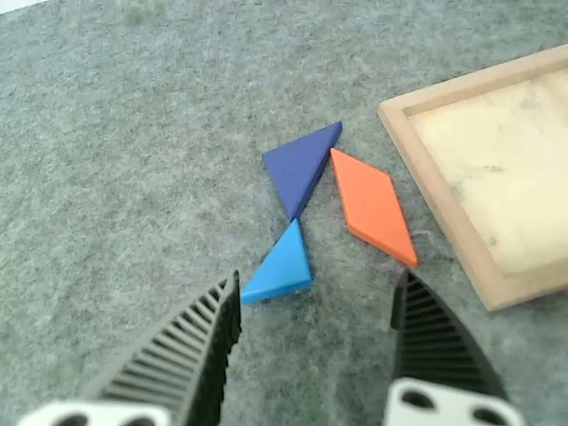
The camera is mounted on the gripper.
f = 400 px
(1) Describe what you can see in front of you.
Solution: My open black gripper is above a grey, felt-like surface with a few flat coloured shapes on it and a shallow wooden tray at the right.
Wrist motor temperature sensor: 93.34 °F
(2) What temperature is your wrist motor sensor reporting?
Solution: The wrist motor sensor is reporting 93.34 °F.
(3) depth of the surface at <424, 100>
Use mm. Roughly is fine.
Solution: Roughly 218 mm.
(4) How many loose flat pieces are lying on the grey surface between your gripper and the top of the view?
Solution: There are three loose pieces on the grey surface.
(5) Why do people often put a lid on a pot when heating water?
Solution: A lid traps heat and steam, so the water boils sooner.
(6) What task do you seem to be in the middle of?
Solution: I seem to be handling puzzle-like shapes, perhaps to arrange them or put them in the wooden frame.
